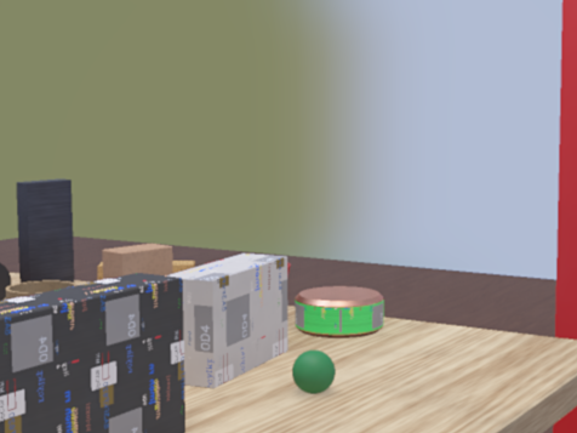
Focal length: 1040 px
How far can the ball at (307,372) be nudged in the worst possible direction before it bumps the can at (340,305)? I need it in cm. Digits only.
16.1
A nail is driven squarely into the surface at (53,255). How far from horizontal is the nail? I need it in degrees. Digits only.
0
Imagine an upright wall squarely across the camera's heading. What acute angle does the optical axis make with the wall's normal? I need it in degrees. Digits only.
6
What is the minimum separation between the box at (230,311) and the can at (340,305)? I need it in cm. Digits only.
5.7
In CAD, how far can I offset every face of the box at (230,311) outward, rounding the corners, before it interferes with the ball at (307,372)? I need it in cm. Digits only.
5.9
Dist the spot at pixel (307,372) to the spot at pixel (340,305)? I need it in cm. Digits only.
19.6
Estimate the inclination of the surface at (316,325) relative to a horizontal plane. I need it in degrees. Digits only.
90
